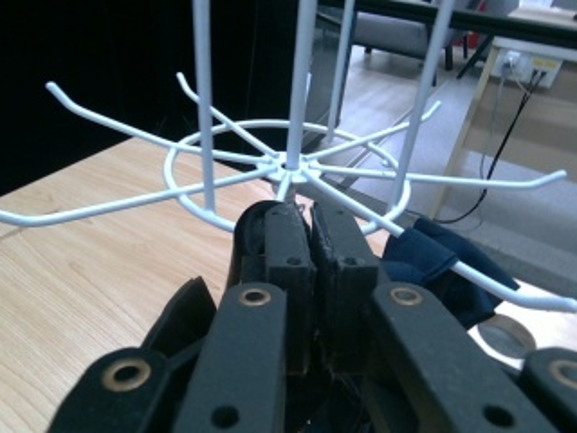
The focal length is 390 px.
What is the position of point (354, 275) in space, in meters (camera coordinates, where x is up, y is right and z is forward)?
(-0.011, 0.013, 0.077)

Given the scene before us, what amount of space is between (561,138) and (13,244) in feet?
4.624

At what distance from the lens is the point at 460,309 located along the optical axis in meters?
0.141

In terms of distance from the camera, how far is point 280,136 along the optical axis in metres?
1.522

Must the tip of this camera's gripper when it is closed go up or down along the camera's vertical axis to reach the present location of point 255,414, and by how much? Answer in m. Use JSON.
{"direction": "down", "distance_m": 0.017}

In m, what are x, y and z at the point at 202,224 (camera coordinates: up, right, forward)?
(-0.009, -0.098, 0.445)

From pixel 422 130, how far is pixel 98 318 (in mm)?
2200

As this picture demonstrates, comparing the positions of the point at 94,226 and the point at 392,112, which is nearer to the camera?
the point at 94,226

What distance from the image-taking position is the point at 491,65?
3.906 ft

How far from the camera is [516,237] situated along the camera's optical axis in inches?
60.21

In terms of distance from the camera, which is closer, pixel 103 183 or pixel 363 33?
pixel 103 183

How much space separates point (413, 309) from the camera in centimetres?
6.7

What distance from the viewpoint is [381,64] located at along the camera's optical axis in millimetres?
3279

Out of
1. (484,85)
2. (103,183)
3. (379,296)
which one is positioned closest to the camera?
(379,296)

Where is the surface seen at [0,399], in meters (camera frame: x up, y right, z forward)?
(-0.131, -0.206, 0.271)

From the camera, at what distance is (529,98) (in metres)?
1.195

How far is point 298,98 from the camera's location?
0.148 meters

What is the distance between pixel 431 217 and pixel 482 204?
319 mm

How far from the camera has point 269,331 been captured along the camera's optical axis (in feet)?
0.200

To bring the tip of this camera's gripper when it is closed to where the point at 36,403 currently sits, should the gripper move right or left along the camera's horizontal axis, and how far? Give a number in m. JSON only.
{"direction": "left", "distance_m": 0.184}

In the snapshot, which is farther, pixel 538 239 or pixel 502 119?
pixel 538 239

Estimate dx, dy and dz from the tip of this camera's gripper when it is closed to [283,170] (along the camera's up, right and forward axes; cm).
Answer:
(2.5, -0.7, 5.0)

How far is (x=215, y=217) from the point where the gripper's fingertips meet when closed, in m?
0.028

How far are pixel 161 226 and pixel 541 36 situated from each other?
0.862m

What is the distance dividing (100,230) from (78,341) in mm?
144

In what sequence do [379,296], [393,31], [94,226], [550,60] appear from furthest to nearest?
1. [393,31]
2. [550,60]
3. [94,226]
4. [379,296]

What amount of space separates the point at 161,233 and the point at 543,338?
1.271 feet
